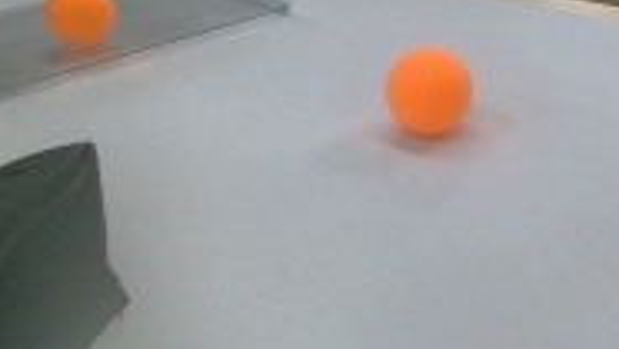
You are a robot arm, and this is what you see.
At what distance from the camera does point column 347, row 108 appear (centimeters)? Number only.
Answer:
36.9
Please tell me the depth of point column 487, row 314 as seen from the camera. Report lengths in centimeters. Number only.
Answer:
22.9
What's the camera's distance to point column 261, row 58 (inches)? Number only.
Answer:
17.3
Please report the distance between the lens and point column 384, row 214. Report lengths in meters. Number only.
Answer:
0.282
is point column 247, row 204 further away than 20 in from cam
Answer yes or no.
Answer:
no
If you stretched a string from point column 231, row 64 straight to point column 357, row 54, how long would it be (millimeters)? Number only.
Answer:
76
